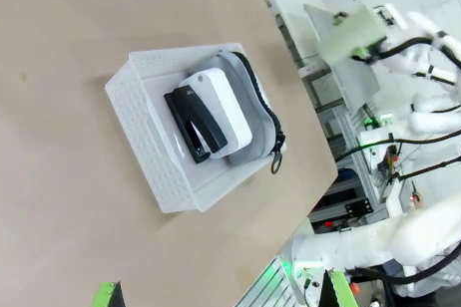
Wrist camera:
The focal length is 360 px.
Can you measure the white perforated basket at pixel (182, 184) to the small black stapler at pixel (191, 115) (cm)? 14.2 centimetres.
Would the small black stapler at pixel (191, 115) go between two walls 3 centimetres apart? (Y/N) N.
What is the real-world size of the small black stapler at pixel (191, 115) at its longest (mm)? 109 millimetres.
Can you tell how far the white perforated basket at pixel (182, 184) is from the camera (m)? 0.438 metres.
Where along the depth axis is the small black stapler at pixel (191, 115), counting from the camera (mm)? 536 millimetres.
